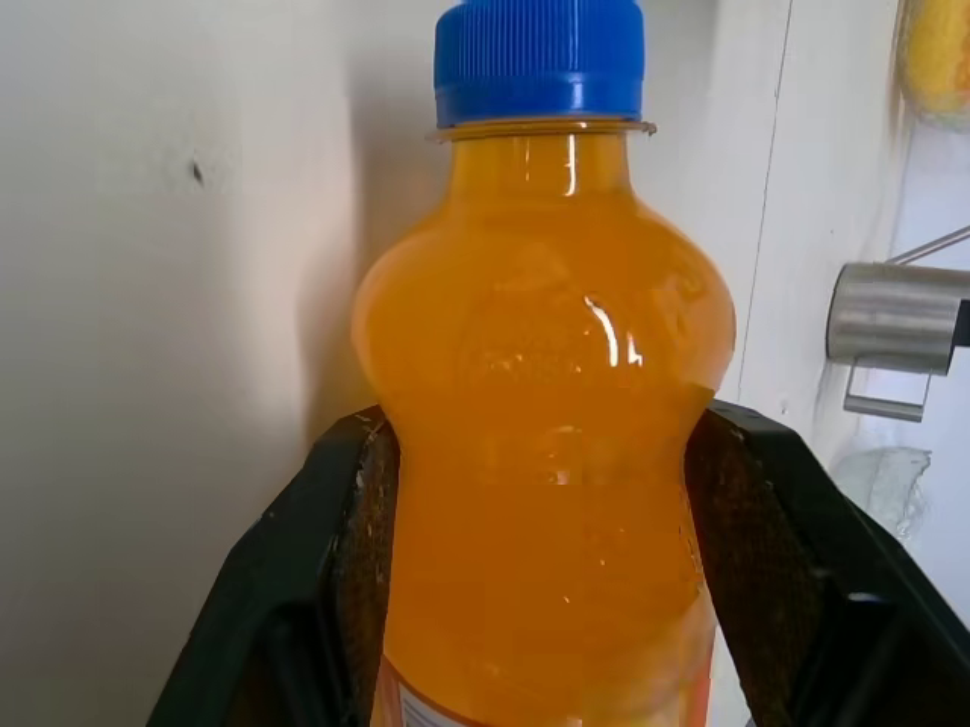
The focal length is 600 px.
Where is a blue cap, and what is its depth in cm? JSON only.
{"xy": [538, 58], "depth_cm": 7.2}
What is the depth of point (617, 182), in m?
0.082
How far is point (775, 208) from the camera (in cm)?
28.1
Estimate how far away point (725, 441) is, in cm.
8.4
